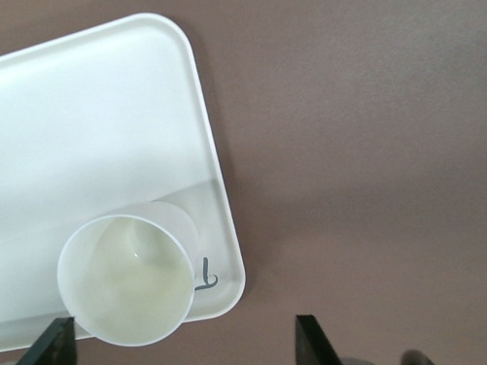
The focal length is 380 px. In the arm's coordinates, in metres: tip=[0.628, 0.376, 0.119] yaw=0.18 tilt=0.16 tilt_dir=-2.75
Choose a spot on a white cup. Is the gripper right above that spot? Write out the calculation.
White cup: pixel (126, 264)
Where the gripper would land: (217, 244)
Error right in the picture ~ -0.067 m
Error up in the picture ~ -0.015 m
Picture right, in the arm's axes = (cos(yaw), sin(yaw)) = (cos(0.18), sin(0.18)) = (0.984, 0.179)
Picture up, in the arm's axes = (-sin(yaw), cos(yaw)) = (-0.179, 0.984)
Move = error right * picture right + error up * picture up = -0.067 * (0.984, 0.179) + (-0.015) * (-0.179, 0.984) = (-0.063, -0.027) m
Target = tip + move = (0.628, 0.376) + (-0.063, -0.027) = (0.565, 0.349) m
Length of the move = sqrt((-0.063)**2 + (-0.027)**2) = 0.069 m
Lined up (within 0.02 m)? 0.069 >= 0.02, so no
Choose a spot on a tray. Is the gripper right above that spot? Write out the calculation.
Tray: pixel (23, 145)
Where the gripper would land: (217, 244)
Error right in the picture ~ -0.146 m
Error up in the picture ~ 0.074 m
Picture right, in the arm's axes = (cos(yaw), sin(yaw)) = (cos(0.18), sin(0.18)) = (0.984, 0.179)
Picture up, in the arm's axes = (-sin(yaw), cos(yaw)) = (-0.179, 0.984)
Move = error right * picture right + error up * picture up = -0.146 * (0.984, 0.179) + 0.074 * (-0.179, 0.984) = (-0.157, 0.047) m
Target = tip + move = (0.628, 0.376) + (-0.157, 0.047) = (0.471, 0.423) m
Length of the move = sqrt((-0.157)**2 + 0.047**2) = 0.164 m
Lined up (within 0.02 m)? 0.164 >= 0.02, so no
